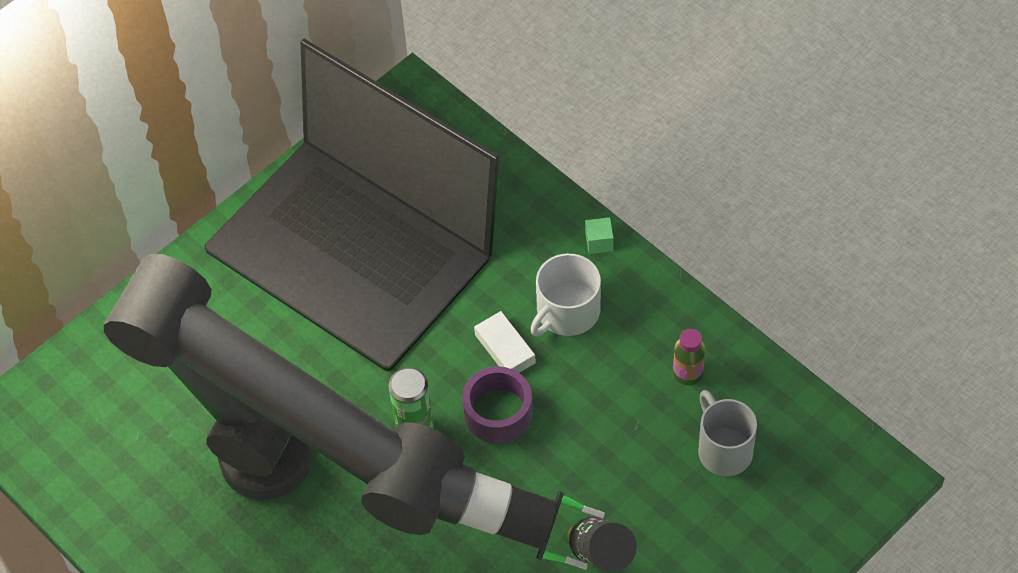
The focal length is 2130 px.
Does the mug seen at (726, 435) have a width larger than 0.2 metres? True or false? Answer: false
how far is it the laptop seen at (366, 214) to the can seen at (411, 398)
Reply in plain English. Answer: Straight-line distance, the laptop seen at (366, 214) to the can seen at (411, 398): 0.40 metres.
